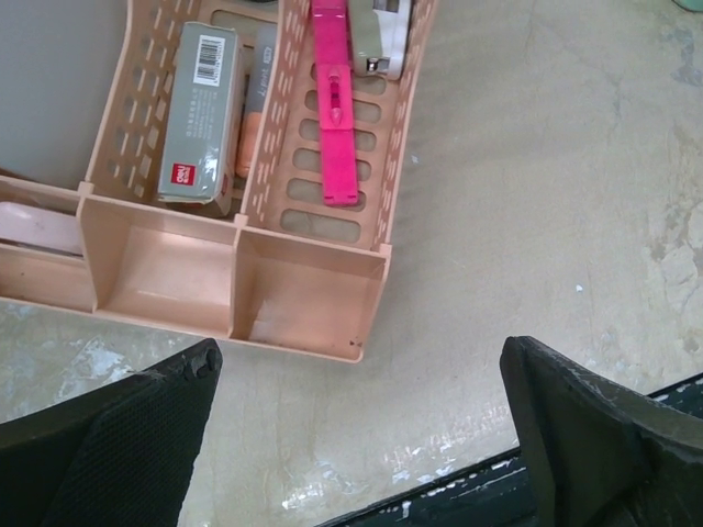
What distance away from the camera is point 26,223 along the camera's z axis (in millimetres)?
286

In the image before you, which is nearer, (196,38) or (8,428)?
(8,428)

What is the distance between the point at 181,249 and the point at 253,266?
0.154 feet

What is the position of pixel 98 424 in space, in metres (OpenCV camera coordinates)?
(-0.047, 0.030, 0.092)

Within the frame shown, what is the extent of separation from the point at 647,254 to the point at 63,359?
0.441 meters

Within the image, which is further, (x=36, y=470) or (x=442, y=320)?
(x=442, y=320)

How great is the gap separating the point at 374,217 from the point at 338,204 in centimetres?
2.7

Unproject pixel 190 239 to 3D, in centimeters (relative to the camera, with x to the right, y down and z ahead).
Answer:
(-10.4, -1.5, 31.7)

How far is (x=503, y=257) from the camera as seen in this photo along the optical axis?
35.8 centimetres

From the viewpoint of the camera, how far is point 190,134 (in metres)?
0.293

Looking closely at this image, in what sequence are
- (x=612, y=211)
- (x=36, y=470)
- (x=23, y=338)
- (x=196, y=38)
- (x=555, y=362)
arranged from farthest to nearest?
(x=612, y=211) → (x=23, y=338) → (x=196, y=38) → (x=555, y=362) → (x=36, y=470)

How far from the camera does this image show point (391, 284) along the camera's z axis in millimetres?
349

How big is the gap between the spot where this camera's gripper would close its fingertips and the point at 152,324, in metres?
0.190

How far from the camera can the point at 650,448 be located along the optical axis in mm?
71

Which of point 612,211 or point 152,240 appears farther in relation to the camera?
point 612,211

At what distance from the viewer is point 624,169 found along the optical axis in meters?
0.377

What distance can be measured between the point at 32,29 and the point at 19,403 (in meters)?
0.225

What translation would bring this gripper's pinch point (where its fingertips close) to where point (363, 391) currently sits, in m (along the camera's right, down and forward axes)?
(0.003, 0.065, 0.188)

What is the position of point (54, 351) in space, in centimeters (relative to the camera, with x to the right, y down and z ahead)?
(-19.4, 5.8, 32.5)

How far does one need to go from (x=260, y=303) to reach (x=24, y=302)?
135mm

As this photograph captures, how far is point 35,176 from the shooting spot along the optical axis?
0.264 metres

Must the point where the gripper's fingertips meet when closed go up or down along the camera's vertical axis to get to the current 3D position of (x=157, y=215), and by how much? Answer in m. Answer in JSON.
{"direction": "up", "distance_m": 0.052}

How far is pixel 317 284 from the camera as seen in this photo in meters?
0.341

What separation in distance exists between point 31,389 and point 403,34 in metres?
0.348

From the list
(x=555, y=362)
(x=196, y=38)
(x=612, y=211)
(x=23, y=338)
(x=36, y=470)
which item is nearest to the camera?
(x=36, y=470)

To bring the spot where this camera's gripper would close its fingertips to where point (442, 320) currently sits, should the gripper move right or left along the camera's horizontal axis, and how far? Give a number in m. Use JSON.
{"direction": "right", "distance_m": 0.062}

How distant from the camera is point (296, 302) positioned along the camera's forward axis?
338mm
